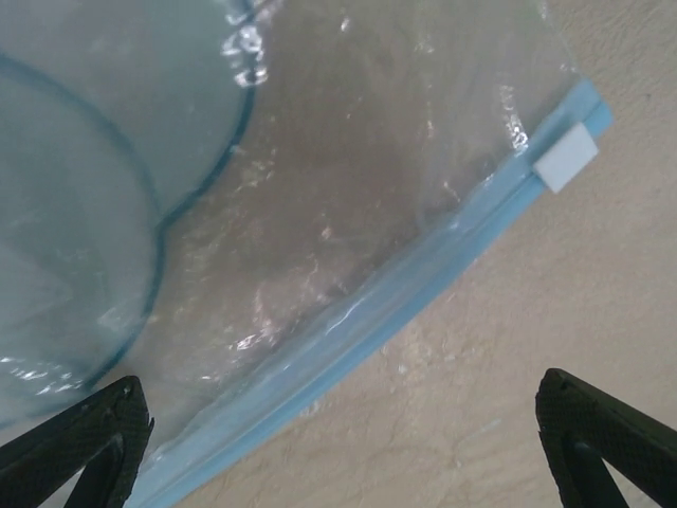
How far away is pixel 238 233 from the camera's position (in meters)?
0.093

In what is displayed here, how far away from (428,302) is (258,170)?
59mm

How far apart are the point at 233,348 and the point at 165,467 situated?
47mm

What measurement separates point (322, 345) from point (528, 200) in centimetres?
6.6

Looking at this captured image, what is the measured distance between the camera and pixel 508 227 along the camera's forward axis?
0.360 feet

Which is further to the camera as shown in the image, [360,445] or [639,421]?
[360,445]

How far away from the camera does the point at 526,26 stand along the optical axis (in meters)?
0.087

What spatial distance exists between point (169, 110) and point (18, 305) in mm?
54

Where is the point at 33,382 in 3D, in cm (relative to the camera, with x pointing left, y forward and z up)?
(7.2, 9.7, -3.1)

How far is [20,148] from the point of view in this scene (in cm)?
7.5

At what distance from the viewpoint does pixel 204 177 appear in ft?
0.280

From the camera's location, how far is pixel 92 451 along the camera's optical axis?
0.077 m

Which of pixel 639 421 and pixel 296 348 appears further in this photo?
pixel 296 348

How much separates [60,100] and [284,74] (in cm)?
4.1

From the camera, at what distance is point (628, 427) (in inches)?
2.62

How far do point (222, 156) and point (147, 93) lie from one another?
17mm

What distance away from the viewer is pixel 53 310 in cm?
9.1

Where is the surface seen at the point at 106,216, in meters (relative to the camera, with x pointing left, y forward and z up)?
(0.047, 0.084, 0.007)

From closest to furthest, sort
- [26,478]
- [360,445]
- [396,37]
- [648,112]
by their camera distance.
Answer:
[26,478] → [396,37] → [648,112] → [360,445]

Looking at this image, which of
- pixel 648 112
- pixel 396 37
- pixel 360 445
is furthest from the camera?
pixel 360 445

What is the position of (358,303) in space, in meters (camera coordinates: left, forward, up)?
(-0.006, 0.109, -0.014)

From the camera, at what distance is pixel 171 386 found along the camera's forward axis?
0.352ft

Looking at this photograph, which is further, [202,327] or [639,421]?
[202,327]
